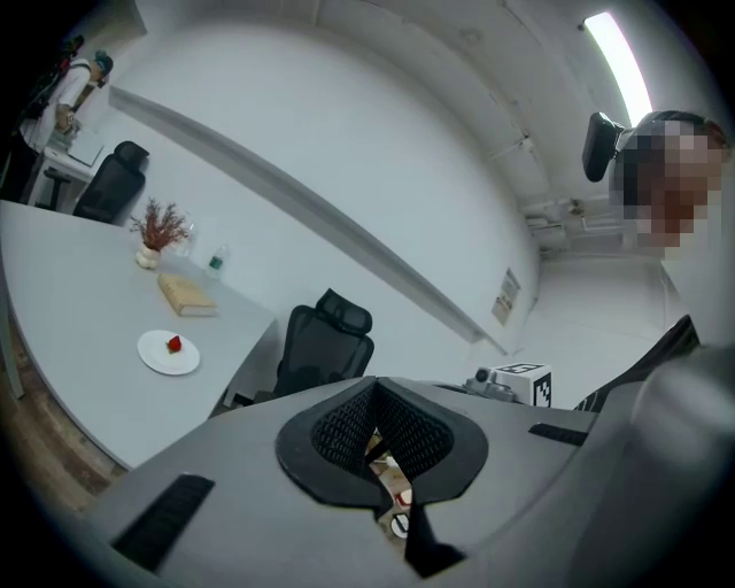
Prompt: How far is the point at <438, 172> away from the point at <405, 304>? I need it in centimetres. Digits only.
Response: 106

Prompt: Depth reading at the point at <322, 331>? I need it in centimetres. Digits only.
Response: 87

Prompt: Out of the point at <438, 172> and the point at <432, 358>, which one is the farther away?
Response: point at <432, 358>

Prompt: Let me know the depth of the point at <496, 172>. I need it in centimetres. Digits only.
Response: 139

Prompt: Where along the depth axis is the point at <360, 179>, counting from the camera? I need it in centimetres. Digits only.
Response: 94

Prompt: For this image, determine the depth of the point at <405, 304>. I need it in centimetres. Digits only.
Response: 132

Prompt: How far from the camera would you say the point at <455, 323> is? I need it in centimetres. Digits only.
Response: 154

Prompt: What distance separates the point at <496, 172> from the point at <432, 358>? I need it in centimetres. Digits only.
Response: 206

